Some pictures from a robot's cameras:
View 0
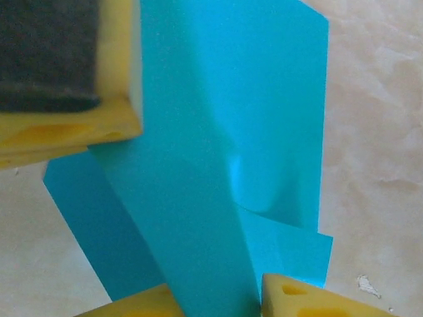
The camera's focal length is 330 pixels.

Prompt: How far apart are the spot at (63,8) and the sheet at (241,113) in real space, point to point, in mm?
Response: around 100 millimetres

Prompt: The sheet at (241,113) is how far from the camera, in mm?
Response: around 127 millimetres

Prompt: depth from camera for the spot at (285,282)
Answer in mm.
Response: around 81 millimetres

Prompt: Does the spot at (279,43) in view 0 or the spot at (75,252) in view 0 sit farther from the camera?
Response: the spot at (279,43) in view 0

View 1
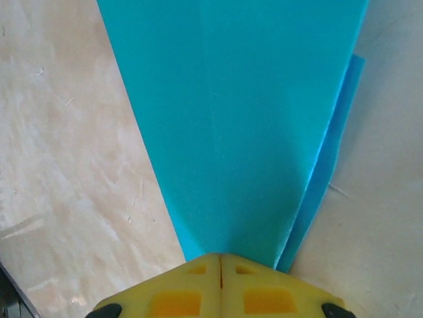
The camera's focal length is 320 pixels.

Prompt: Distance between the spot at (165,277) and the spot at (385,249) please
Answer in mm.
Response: around 50 millimetres

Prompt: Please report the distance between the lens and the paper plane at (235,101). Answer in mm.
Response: around 82 millimetres

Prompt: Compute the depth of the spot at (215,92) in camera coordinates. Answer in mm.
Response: around 86 millimetres

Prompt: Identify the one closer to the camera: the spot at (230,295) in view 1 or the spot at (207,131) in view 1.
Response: the spot at (230,295) in view 1

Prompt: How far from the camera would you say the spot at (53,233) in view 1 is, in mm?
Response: around 190 millimetres

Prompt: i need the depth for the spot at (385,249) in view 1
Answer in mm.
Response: around 64 millimetres

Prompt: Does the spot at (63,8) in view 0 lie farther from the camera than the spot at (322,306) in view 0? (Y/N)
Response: N

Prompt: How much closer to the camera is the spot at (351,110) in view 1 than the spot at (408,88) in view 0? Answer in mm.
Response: 90 millimetres

